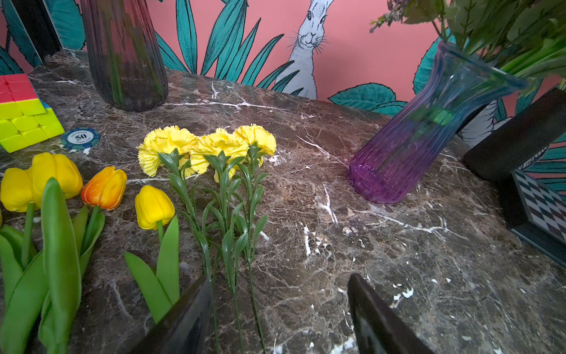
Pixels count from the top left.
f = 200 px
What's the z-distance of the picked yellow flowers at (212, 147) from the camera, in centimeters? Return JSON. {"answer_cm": 25.2}
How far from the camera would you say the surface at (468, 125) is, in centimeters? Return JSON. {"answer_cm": 74.5}
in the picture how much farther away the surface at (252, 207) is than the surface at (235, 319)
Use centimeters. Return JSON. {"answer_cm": 6.1}
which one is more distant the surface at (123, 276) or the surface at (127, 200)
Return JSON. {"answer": "surface at (127, 200)"}
